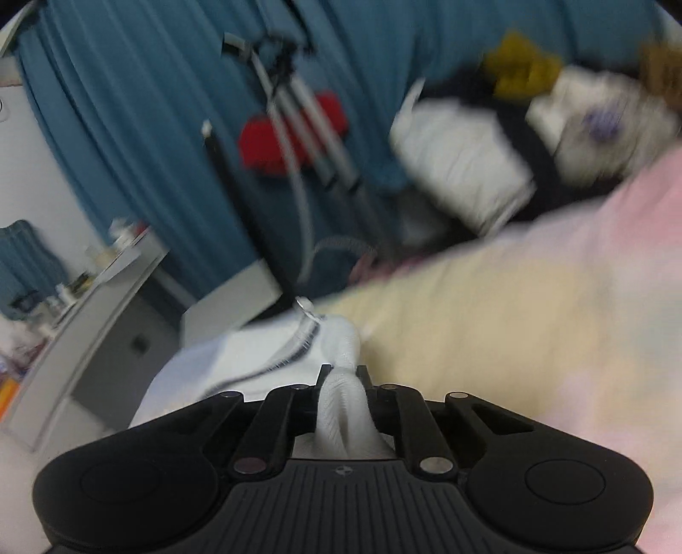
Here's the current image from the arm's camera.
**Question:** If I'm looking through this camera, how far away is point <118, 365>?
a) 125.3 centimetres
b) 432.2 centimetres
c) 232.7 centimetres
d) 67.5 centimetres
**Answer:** a

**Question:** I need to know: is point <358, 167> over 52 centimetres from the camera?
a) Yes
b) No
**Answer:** a

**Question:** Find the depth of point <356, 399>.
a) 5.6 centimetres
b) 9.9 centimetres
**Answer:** b

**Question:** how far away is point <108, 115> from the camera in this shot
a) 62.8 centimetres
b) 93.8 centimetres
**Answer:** b

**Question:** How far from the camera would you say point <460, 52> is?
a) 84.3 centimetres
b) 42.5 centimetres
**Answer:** a

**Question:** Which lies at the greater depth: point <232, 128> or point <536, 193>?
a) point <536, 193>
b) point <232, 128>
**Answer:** b

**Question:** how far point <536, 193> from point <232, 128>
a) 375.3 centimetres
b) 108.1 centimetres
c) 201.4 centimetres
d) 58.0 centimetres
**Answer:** b

